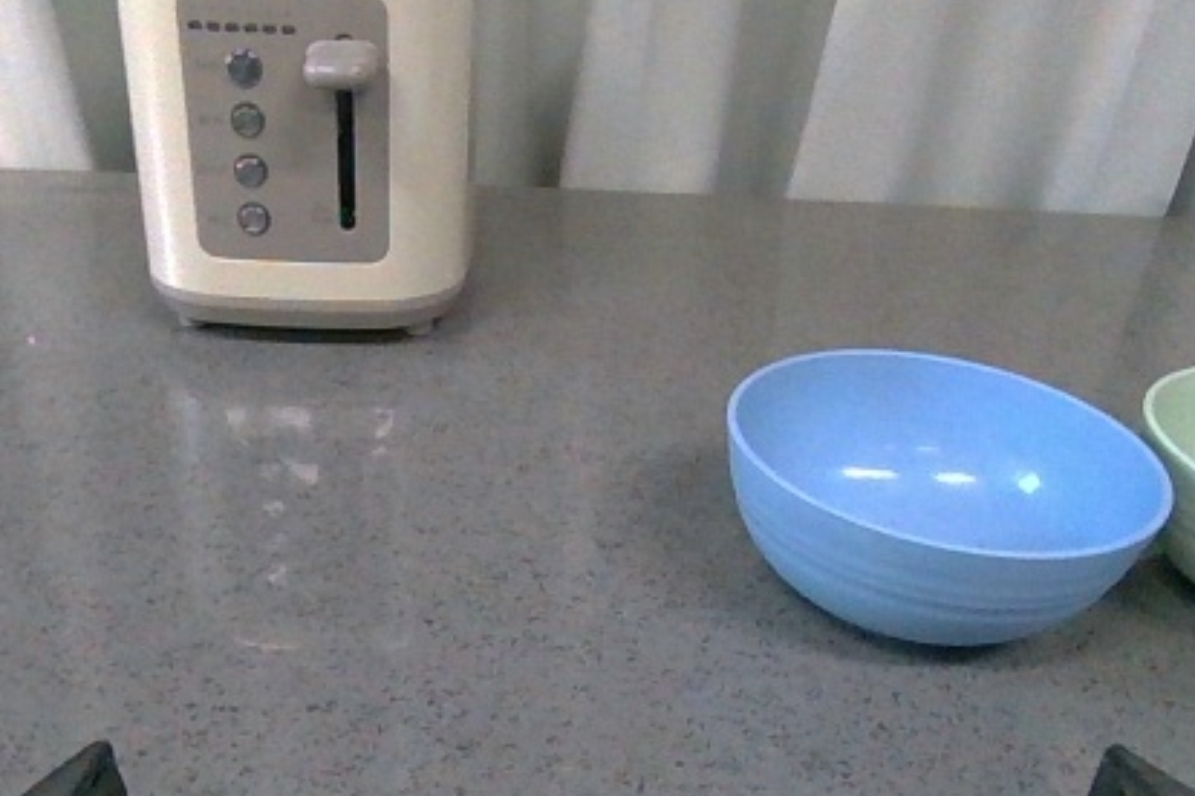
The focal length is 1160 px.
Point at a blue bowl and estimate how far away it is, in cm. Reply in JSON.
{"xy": [945, 500], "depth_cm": 40.8}
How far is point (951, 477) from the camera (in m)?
0.412
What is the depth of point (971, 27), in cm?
73.2
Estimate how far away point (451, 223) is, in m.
0.526
